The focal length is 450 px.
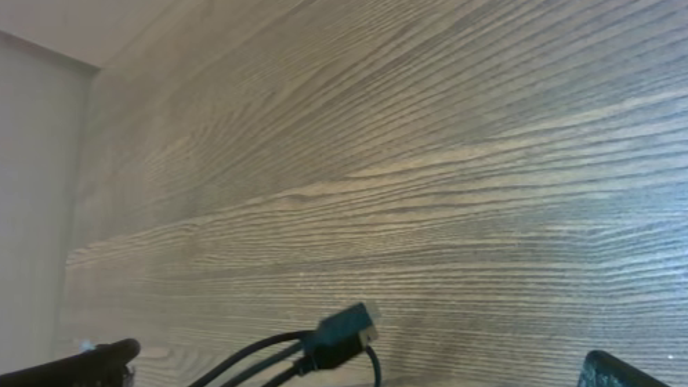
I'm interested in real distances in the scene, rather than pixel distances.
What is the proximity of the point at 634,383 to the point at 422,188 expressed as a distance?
269 mm

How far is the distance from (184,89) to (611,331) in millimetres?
611

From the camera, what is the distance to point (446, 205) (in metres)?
0.324

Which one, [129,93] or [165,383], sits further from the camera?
[129,93]

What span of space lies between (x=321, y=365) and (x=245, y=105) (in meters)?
0.387

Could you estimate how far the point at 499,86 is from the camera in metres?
0.312

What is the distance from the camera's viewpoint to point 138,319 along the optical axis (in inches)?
24.76

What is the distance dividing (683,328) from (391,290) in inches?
7.30

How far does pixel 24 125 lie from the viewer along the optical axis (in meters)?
0.907

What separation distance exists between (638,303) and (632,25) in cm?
16.1

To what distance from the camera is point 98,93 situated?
0.941 metres

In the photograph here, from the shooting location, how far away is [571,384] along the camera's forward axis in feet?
0.804

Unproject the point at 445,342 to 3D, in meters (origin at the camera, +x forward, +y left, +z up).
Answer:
(0.305, -0.070, -0.103)

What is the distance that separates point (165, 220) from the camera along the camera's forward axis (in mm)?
630

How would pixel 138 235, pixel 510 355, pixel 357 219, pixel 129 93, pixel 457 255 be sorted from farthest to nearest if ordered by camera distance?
pixel 129 93
pixel 138 235
pixel 357 219
pixel 457 255
pixel 510 355

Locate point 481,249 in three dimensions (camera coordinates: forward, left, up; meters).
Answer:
(0.298, -0.093, -0.038)

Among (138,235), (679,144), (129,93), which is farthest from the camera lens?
(129,93)

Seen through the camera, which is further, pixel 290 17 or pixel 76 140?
pixel 76 140

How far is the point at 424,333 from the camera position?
317 mm

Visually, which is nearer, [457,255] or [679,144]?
[679,144]

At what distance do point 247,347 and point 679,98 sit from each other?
0.406 m

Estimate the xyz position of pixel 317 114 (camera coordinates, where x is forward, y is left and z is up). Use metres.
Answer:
(0.444, 0.026, 0.078)

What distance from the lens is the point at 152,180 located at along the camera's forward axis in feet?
2.238
